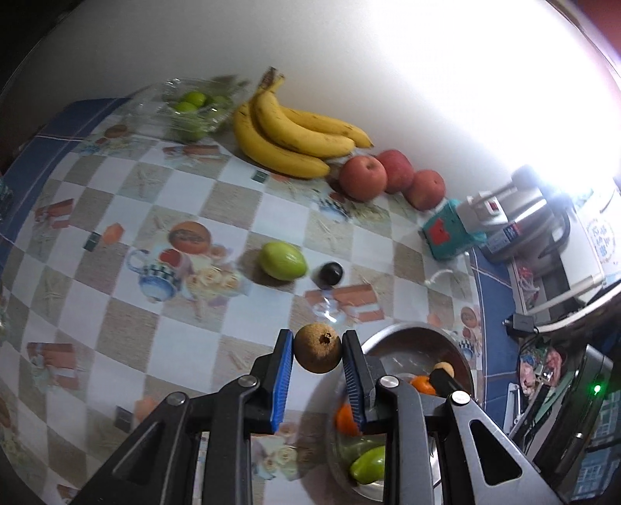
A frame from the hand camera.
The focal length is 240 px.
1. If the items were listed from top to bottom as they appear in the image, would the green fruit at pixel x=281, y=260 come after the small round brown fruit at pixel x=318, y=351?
No
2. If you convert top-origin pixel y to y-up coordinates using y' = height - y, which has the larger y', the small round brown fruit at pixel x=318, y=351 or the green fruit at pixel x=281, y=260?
The green fruit
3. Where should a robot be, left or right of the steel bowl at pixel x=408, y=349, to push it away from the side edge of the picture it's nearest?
Right
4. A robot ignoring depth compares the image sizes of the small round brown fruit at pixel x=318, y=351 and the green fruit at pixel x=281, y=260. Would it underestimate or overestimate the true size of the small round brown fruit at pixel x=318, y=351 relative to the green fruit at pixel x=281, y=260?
Overestimate
